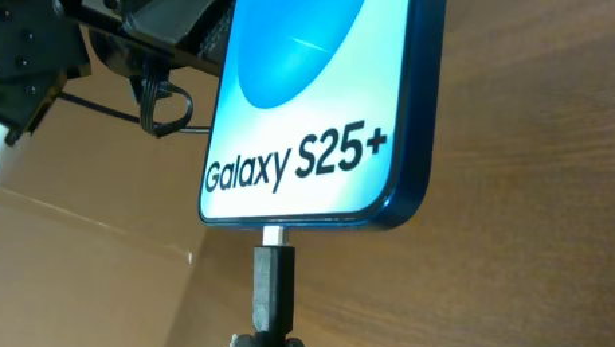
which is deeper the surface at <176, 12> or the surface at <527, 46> the surface at <527, 46>
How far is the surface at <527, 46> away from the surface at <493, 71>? about 1.3 inches
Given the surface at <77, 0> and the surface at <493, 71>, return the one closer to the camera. the surface at <77, 0>
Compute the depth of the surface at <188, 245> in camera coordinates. about 36.3 inches
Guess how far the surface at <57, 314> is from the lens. about 31.5 inches
